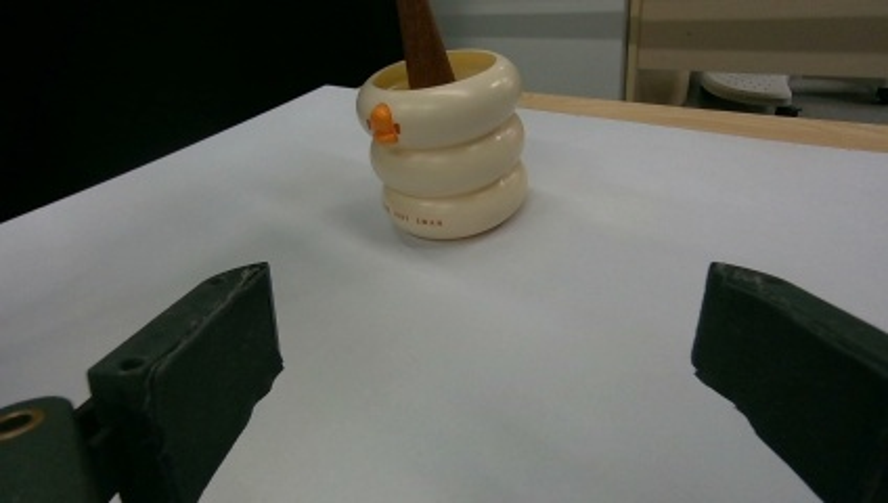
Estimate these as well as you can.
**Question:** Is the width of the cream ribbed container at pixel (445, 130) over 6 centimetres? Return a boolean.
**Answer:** true

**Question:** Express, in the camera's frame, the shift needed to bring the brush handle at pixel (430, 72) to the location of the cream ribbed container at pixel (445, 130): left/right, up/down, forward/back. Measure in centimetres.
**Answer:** right 0.9, then down 4.3, then back 2.6

